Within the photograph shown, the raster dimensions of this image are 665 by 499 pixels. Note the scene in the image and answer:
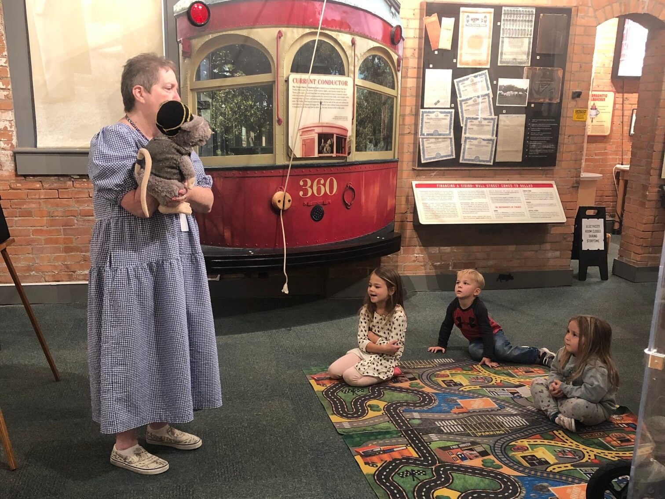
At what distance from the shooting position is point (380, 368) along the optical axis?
314cm

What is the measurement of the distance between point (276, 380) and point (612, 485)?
5.94ft

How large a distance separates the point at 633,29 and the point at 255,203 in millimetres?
6526

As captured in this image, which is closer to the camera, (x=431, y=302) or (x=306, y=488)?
(x=306, y=488)

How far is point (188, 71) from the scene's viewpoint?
11.9 ft

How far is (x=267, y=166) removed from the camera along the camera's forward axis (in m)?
3.62

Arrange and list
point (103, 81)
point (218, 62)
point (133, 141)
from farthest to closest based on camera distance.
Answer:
point (103, 81) > point (218, 62) > point (133, 141)

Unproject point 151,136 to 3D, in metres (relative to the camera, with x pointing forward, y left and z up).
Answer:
(2.14, 0.68, 0.42)

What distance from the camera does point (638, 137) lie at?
554 centimetres

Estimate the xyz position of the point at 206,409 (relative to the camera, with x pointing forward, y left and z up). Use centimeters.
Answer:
(277, 61, -77)

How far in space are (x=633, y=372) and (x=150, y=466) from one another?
2.78m

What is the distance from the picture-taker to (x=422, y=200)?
4.88m

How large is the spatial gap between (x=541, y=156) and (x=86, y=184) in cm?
384

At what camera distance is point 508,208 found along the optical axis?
16.5ft

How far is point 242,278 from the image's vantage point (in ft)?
15.4

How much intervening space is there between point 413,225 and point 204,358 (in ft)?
10.00

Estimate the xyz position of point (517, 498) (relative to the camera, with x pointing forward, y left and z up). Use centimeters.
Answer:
(219, -71, -96)

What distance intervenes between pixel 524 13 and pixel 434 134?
1248 millimetres

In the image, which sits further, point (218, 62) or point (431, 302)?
point (431, 302)

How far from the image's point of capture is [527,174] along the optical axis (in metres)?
5.17

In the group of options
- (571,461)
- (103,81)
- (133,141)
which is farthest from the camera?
(103,81)

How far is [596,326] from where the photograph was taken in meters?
2.64

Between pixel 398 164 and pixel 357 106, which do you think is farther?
pixel 398 164
